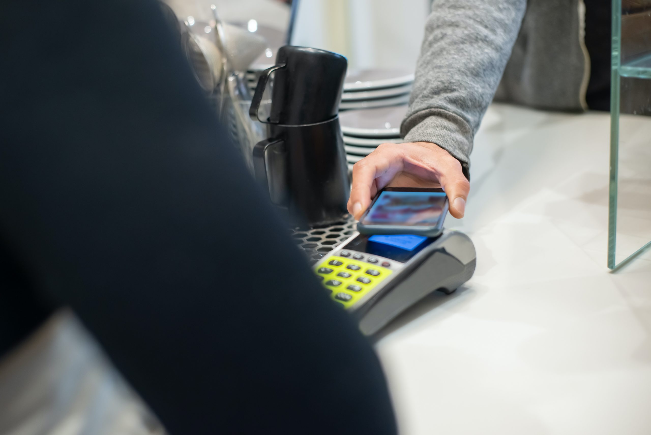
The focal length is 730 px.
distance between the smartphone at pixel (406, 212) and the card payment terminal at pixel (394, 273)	0.081 m
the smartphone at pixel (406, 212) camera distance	0.679 m
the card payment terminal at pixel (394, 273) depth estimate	0.618 m
